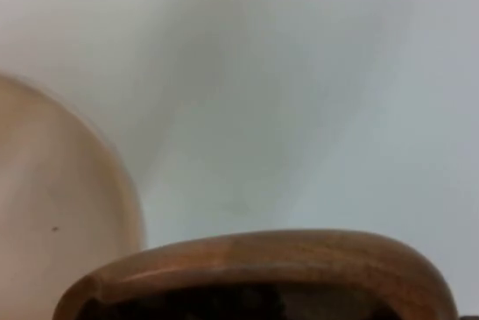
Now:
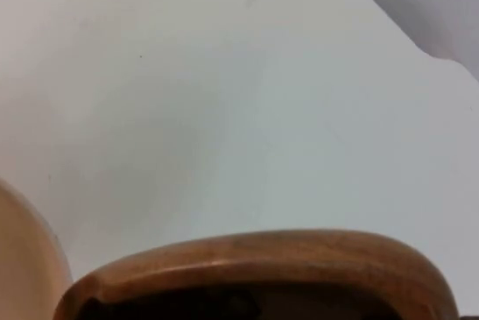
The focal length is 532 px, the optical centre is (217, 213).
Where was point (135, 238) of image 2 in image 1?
[220, 140]
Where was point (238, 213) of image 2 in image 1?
[337, 98]
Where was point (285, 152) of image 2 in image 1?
[395, 15]
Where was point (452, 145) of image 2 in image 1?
out of view
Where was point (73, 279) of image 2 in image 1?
[159, 188]
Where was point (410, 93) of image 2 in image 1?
out of view
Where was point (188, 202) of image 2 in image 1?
[277, 93]
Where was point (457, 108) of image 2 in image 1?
out of view
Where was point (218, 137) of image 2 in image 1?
[308, 9]
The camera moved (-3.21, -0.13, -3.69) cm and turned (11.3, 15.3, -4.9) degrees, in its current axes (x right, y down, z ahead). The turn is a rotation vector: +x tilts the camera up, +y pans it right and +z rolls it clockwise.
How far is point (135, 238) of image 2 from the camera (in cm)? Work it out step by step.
Same point in image 1: (220, 140)
Lens distortion: small
With the camera's turn undone = (220, 140) rotated by (-11.3, -15.3, 4.9) degrees = (77, 240)
Shift in x = 77 - 135 = -58 px
Pixels from centre = 77 - 217 = -140 px
Depth = (focal length · move right - pixels from centre · move ahead) / shift = (532 · (-3.21) - (-140) · (-3.69)) / (-58) = (-1707.72 - 516.6) / (-58) = -2224.32 / (-58) = 38.4 cm
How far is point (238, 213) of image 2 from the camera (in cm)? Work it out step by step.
Same point in image 1: (337, 98)
Lens distortion: small
With the camera's turn undone = (337, 98) rotated by (-11.3, -15.3, 4.9) degrees = (196, 211)
Shift in x = 196 - 238 = -42 px
Pixels from centre = 196 - 217 = -21 px
Depth = (focal length · move right - pixels from centre · move ahead) / shift = (532 · (-3.21) - (-21) · (-3.69)) / (-42) = (-1707.72 - 77.49) / (-42) = -1785.21 / (-42) = 42.5 cm
